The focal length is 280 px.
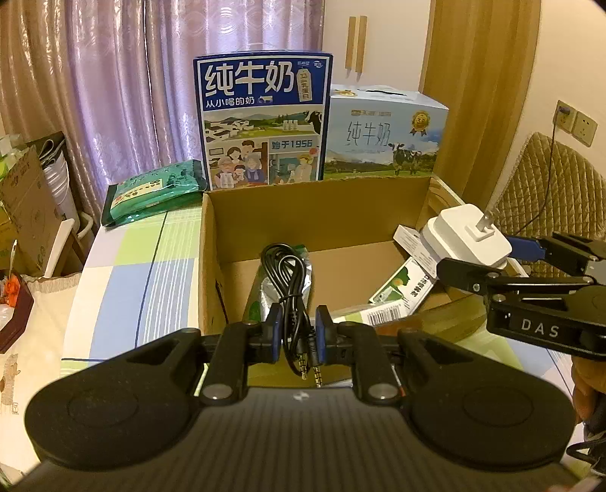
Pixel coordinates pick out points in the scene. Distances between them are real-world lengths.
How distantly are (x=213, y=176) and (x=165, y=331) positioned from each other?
11.56 inches

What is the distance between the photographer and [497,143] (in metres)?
0.779

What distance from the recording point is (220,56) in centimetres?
35.6

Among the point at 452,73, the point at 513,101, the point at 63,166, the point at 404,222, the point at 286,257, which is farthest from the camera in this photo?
the point at 63,166

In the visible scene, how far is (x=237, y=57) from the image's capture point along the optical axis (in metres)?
0.363

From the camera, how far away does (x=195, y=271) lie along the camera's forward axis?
406 mm

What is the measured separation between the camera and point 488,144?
0.775m

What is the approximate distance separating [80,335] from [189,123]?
3.954 ft

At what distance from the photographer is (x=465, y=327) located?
0.292 metres

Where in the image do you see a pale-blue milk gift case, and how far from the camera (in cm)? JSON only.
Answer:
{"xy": [383, 137], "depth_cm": 51.8}

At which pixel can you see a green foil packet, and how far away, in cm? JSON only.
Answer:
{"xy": [152, 190], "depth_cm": 47.0}

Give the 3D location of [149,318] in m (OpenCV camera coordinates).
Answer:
(-0.207, 0.105, 0.336)

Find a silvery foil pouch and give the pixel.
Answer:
(265,291)

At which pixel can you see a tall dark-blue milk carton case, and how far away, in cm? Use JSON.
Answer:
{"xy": [263, 121], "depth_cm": 45.1}

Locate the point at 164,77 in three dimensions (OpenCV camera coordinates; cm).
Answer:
(-64.5, -78.1, 105.6)

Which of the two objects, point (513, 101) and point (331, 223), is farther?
point (513, 101)

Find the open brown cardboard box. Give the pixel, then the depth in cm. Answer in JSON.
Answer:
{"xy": [314, 206], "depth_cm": 38.4}

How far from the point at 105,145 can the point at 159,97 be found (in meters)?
0.401

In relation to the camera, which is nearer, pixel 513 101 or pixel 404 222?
pixel 404 222

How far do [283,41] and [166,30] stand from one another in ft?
1.850

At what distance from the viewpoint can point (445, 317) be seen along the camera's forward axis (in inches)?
9.49

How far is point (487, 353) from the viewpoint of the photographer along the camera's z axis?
0.314 metres

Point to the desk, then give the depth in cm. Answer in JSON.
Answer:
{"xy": [125, 273], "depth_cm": 38.9}
